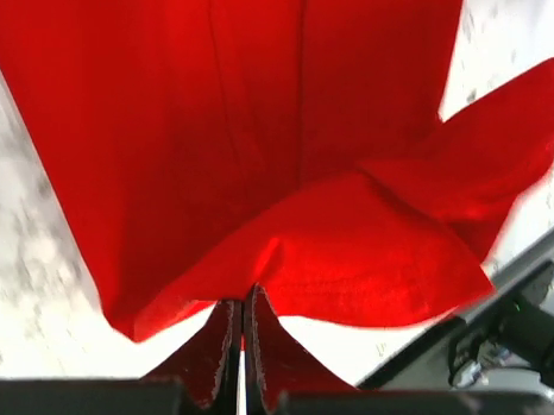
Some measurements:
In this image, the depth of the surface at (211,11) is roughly 0.202 m.
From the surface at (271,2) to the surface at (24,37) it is 0.109 m.
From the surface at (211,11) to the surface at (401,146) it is 0.147 m.
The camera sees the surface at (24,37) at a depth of 0.160 m.
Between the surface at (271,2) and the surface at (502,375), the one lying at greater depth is the surface at (502,375).
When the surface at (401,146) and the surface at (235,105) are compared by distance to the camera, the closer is the surface at (235,105).
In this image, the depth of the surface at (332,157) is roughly 0.269 m.
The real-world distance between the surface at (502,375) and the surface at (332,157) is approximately 0.503 m.
